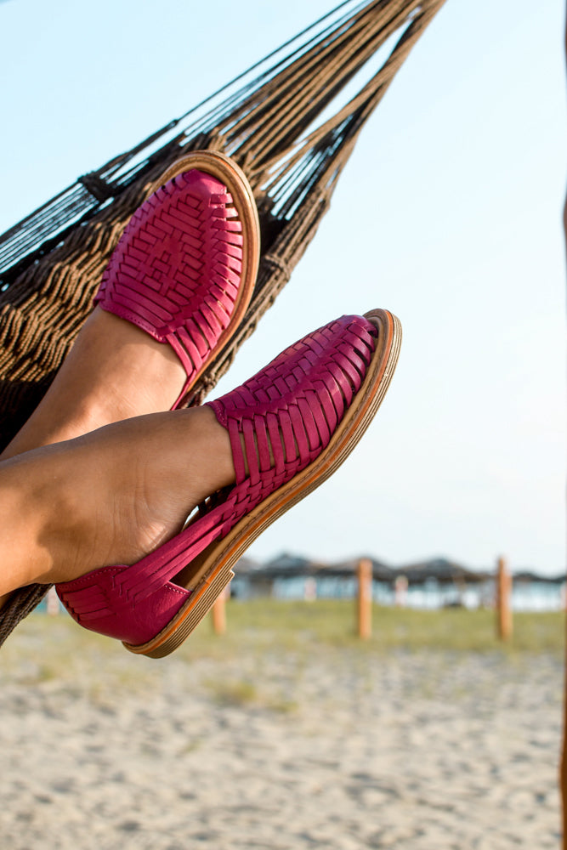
Before I pick it up, is the pink huarache shoe at pixel (266, 486) wider than 0.03 meters?
(A) Yes
(B) No
Answer: A
From the image, estimate how long the tan rubber sole at pixel (282, 498) really is.
(A) 0.23 meters
(B) 0.05 meters
(C) 0.11 meters
(D) 0.03 meters
Answer: A
What length does the pink huarache shoe at pixel (266, 486) have?
(A) 0.13 meters
(B) 0.81 meters
(C) 0.44 meters
(D) 0.24 meters
Answer: D
